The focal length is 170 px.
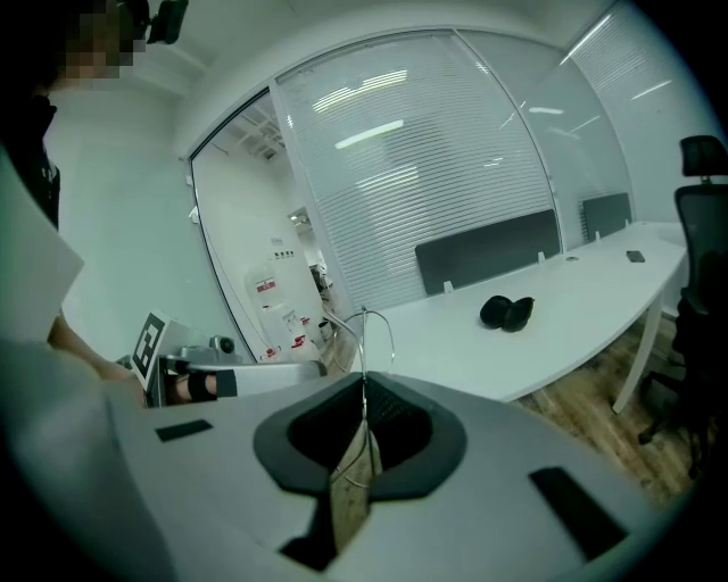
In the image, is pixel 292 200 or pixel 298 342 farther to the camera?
pixel 292 200

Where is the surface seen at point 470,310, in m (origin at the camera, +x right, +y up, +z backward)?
(0.346, -0.068, -0.505)

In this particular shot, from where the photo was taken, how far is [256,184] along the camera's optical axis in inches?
73.74

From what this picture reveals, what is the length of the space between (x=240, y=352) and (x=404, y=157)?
1467mm

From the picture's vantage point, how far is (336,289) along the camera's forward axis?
80.4cm

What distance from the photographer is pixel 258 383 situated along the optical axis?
0.095m

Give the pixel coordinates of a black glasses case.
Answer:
[511,314]

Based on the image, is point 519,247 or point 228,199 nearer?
point 519,247

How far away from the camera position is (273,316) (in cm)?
148.9

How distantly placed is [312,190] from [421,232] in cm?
53.8

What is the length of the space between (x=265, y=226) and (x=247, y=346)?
5.015 feet

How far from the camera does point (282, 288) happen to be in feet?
5.399

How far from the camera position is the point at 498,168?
0.551 m

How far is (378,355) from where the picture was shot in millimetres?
469

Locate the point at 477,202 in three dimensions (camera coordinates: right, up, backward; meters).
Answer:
(0.488, 0.375, -0.614)

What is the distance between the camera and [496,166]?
551mm

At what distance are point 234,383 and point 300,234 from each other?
323.6 cm

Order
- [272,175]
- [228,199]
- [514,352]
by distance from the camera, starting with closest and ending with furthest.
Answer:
1. [514,352]
2. [228,199]
3. [272,175]
